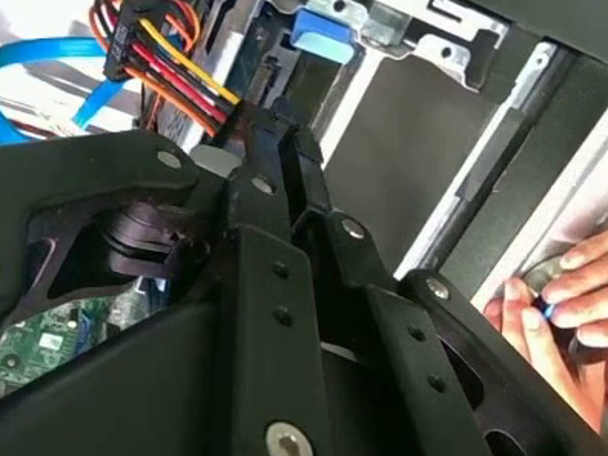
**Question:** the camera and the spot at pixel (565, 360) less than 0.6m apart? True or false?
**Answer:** True.

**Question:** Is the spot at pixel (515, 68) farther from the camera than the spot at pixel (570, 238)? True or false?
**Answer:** False.

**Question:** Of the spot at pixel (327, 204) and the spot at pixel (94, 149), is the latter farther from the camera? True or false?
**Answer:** False.

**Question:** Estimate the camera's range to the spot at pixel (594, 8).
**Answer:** ~0.165m.

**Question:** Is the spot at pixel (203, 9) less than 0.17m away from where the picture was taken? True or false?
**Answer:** False.

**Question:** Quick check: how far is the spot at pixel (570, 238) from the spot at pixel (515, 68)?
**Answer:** ~0.318m.

